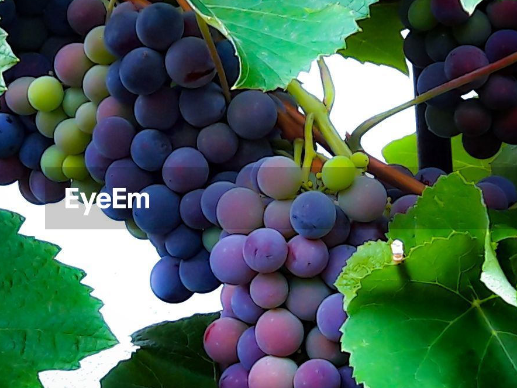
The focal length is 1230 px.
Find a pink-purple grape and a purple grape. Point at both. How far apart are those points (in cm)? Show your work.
Pink-purple grape: at (279, 333), depth ≈ 39.4 cm
Purple grape: at (231, 261), depth ≈ 39.7 cm
Offset across the image ≈ 2.8 cm
Depth offset = 39.7 − 39.4 = 0.3 cm
Distance = √(offset across the image² + depth offset²) = √(2.8² + 0.3²) = 2.8 cm
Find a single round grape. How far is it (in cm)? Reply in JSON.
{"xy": [272, 380], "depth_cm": 39.2}
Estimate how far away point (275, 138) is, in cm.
41.8
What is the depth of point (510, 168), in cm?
49.7
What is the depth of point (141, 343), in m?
0.447
